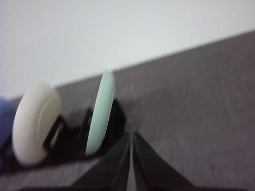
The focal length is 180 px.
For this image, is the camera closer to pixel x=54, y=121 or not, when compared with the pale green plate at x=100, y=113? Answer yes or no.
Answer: No
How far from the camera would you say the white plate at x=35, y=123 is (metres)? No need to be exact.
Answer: 0.38 m
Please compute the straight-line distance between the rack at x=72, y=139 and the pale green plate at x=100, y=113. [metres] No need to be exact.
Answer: 0.24 m
